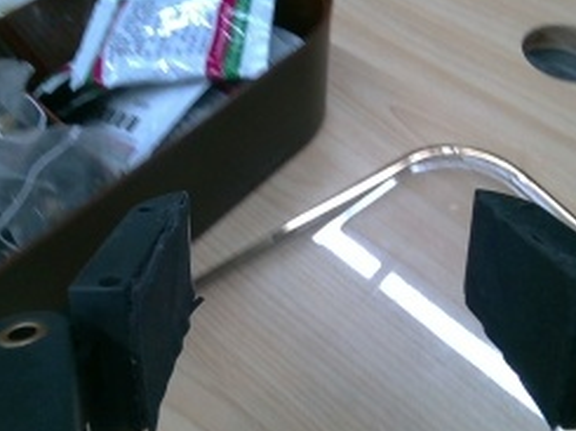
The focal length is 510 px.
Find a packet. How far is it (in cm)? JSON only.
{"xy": [177, 29], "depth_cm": 21.6}
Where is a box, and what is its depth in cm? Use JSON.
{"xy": [226, 156], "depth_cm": 20.3}
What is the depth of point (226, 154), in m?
0.202
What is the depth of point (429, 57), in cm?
28.7
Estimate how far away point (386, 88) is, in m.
0.273
